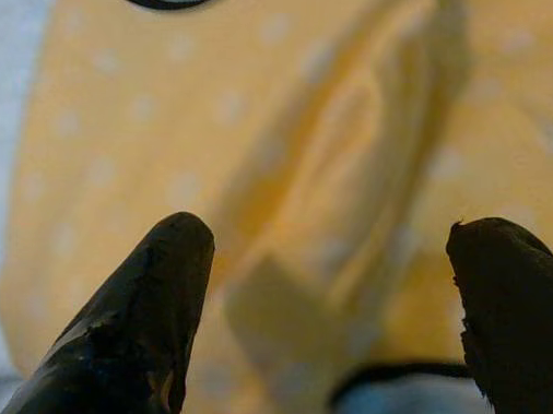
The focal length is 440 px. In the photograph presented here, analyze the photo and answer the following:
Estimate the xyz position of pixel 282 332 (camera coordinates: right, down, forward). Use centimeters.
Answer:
(0.2, 3.9, 13.7)

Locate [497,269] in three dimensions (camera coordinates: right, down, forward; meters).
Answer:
(0.042, 0.012, 0.081)

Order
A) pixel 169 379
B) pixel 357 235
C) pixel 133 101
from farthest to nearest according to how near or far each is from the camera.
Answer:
pixel 133 101, pixel 357 235, pixel 169 379

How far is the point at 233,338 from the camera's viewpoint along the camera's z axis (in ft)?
0.448

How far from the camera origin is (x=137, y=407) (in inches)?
2.47

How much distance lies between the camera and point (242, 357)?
0.137 metres

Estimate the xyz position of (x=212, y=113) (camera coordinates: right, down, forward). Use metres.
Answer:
(-0.023, -0.033, 0.158)

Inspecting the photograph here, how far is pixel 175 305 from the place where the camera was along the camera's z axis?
3.05 inches

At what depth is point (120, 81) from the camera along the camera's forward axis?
18.2cm

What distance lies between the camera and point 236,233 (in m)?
0.144

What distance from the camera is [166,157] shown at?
163 millimetres

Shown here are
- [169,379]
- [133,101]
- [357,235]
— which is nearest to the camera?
[169,379]

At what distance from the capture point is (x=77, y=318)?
0.069 meters

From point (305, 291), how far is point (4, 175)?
18.6cm

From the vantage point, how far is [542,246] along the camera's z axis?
0.276 feet

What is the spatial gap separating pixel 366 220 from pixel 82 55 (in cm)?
14.0

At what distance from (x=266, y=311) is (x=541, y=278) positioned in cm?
8.3

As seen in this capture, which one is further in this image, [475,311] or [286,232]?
[286,232]

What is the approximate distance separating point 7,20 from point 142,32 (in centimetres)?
19.5

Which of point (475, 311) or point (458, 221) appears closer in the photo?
point (475, 311)

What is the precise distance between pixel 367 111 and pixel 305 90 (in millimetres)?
22

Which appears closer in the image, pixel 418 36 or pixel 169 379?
pixel 169 379
